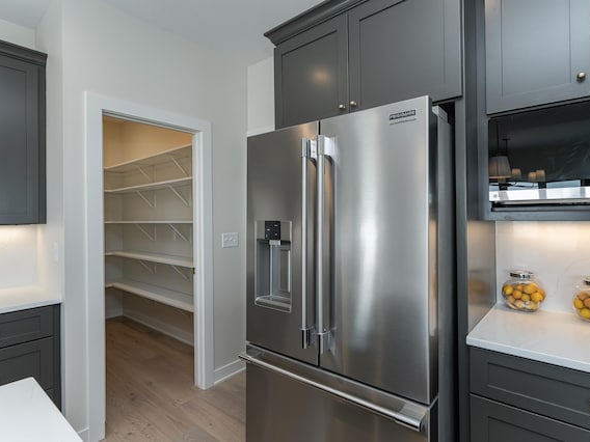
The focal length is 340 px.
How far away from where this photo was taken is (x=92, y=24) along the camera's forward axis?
7.10 ft

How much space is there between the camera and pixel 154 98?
2467 millimetres

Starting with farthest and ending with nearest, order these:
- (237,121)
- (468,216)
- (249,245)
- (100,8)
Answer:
1. (237,121)
2. (100,8)
3. (249,245)
4. (468,216)

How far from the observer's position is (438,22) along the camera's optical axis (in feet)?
4.89

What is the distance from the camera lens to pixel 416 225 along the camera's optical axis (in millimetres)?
1255

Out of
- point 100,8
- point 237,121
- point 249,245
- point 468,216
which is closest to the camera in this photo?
point 468,216

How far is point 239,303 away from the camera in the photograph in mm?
3075

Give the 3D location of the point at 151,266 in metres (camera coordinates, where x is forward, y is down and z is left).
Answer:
(4.33, 0.58, 1.85)

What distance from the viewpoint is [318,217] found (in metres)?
1.49

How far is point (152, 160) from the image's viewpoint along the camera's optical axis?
3832mm

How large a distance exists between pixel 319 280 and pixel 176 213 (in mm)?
2912

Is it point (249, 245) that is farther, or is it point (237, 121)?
point (237, 121)

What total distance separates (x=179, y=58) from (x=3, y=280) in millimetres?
2095

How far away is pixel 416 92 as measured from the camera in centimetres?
156

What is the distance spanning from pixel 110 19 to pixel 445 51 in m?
2.13

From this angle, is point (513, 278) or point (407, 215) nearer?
point (407, 215)

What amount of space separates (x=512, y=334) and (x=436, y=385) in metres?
0.43

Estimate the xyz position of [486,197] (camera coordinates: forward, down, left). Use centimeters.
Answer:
(161, -11, -92)

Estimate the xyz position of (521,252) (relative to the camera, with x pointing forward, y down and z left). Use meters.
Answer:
(1.85, 0.18, -1.26)

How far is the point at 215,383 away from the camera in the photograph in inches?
113

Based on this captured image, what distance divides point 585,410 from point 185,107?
2.87 meters

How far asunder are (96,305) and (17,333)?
41 cm
